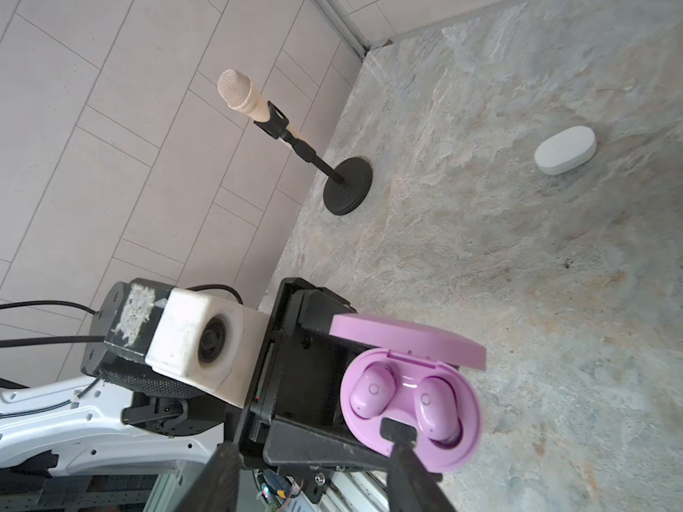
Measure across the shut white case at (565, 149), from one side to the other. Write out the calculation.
Real span ≈ 4.5 cm
Edges: (557, 133), (575, 168)
Span in the image = √((575 - 557)² + (168 - 133)²) = 39 px
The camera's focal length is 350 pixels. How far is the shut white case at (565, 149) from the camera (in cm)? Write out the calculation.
Distance = focal length · real span / span in the image = 350 · 4.5 / 39 = 40.4 cm
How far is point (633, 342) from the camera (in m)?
0.330
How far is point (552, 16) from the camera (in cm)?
50.4
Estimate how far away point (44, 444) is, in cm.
35.8
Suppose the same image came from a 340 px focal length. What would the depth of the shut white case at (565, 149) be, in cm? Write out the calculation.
Distance = focal length · real span / span in the image = 340 · 4.5 / 39 = 39.2 cm
